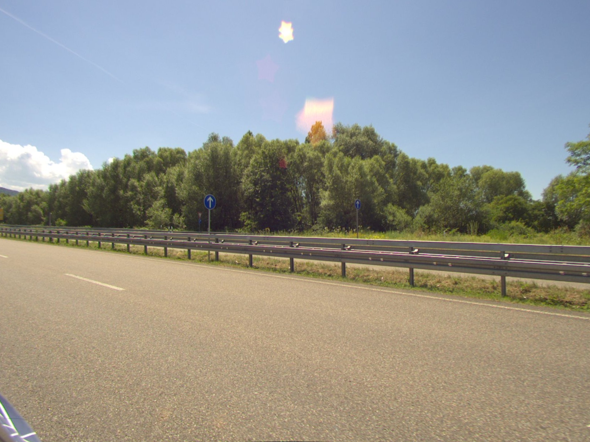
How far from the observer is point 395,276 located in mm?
9810

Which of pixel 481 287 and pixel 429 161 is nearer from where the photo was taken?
pixel 481 287

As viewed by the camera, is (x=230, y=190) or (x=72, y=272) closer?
(x=72, y=272)

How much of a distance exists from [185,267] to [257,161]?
3389 cm

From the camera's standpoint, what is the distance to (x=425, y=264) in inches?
330

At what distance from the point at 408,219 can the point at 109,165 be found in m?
49.2

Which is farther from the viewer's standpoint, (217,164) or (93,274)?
(217,164)

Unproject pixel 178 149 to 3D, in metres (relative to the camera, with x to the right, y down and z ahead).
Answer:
(-22.46, -13.35, 70.36)

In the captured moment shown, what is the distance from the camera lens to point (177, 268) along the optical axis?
1184 centimetres

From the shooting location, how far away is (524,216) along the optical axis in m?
50.5

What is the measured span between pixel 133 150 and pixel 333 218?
44.3 metres

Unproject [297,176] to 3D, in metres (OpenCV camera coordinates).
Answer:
(0.25, -5.28, 45.31)

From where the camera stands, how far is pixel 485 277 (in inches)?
344

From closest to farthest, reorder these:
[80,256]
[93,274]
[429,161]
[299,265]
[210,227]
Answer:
[93,274]
[299,265]
[80,256]
[210,227]
[429,161]

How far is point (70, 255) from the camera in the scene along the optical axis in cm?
1732

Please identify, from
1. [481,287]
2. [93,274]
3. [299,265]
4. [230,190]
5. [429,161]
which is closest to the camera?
[481,287]

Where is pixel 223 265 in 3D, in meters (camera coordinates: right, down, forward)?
(-2.47, 1.49, 12.69)

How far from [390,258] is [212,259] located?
7.52m

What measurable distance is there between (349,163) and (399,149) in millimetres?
21387

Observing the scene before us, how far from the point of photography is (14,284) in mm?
8853

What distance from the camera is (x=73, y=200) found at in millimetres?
74469

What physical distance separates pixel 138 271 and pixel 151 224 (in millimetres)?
47677

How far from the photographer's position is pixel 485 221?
138 ft
